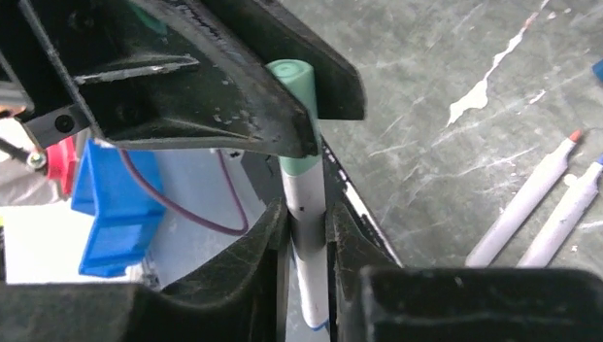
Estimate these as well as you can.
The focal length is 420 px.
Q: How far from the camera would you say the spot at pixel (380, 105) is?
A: 34.5 cm.
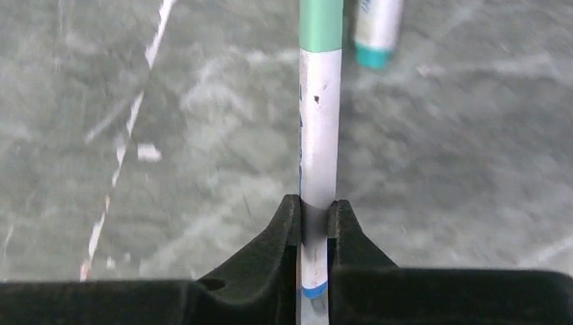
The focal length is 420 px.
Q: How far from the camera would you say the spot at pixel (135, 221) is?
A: 18.0 cm.
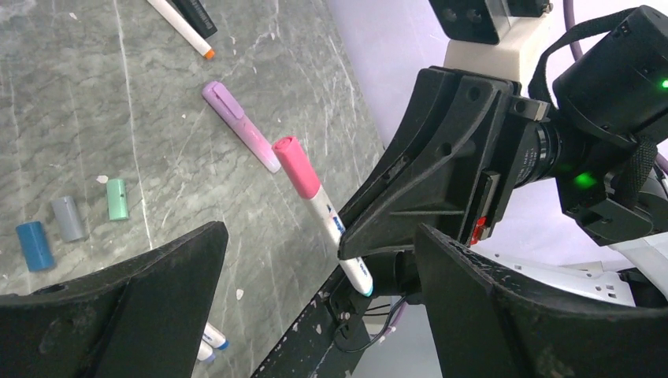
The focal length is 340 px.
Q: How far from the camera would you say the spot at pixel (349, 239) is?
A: 18.5 cm.
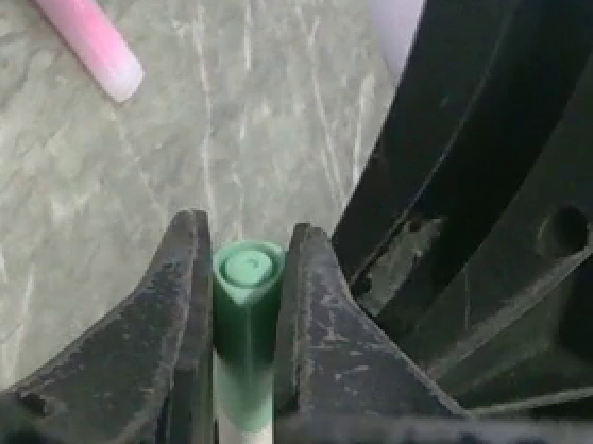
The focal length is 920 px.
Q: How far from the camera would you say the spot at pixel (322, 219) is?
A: 56.5 cm.
